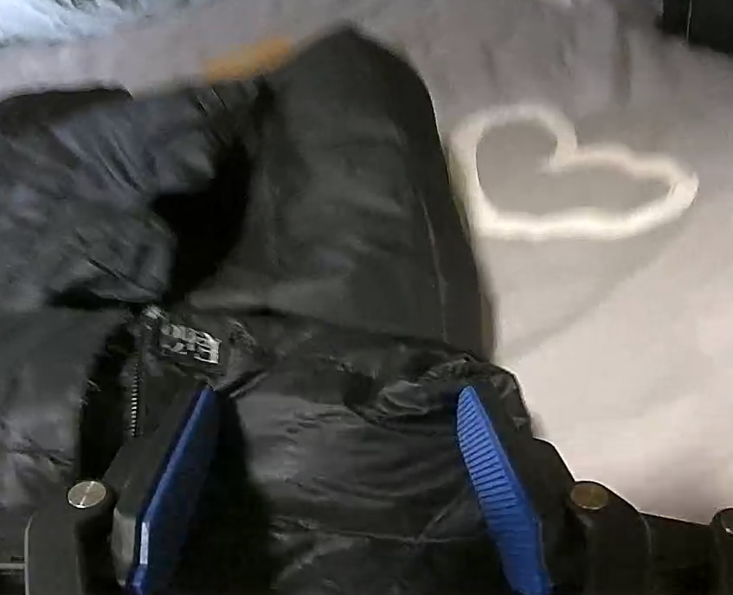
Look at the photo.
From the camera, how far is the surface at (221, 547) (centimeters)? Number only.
10.8
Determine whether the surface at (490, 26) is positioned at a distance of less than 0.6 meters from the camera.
yes
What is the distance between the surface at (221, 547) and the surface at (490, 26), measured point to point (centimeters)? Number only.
41.8
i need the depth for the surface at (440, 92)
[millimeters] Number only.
321
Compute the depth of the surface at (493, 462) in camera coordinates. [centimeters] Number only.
9.3
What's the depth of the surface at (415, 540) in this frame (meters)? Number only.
0.111
